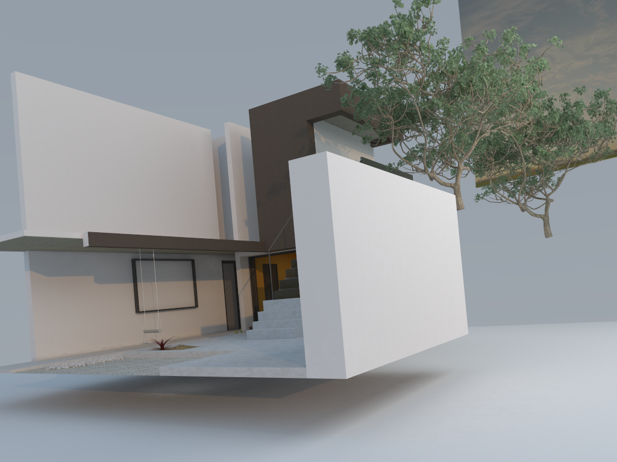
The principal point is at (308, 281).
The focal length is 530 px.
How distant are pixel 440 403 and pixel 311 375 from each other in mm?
2083

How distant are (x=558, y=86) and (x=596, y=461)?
1989cm

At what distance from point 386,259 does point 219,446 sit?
2.91m

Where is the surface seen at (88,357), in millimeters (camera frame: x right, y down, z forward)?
(-4245, 1468, 10281)

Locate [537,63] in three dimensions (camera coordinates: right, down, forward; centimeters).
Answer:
(456, -434, 1058)

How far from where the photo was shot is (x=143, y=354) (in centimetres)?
960

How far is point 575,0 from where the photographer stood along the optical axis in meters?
19.9

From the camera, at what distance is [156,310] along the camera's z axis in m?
13.0

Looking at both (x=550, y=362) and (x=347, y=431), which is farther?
(x=550, y=362)

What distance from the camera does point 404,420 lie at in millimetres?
6086

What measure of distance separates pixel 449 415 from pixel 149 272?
8.98m

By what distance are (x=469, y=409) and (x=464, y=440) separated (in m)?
1.27

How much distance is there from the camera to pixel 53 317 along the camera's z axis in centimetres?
1087

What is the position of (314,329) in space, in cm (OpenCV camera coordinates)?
(7, 51, 564)

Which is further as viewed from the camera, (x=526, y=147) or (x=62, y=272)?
(x=526, y=147)

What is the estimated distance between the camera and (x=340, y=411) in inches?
270

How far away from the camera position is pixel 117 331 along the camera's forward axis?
12097 millimetres

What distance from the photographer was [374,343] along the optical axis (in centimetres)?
603

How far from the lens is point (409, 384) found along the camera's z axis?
326 inches

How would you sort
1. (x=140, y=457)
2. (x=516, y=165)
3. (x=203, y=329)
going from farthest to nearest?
(x=516, y=165) > (x=203, y=329) > (x=140, y=457)

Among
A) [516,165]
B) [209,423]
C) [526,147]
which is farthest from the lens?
[516,165]

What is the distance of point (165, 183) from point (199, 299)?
124 inches

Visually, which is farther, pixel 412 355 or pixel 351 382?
pixel 412 355
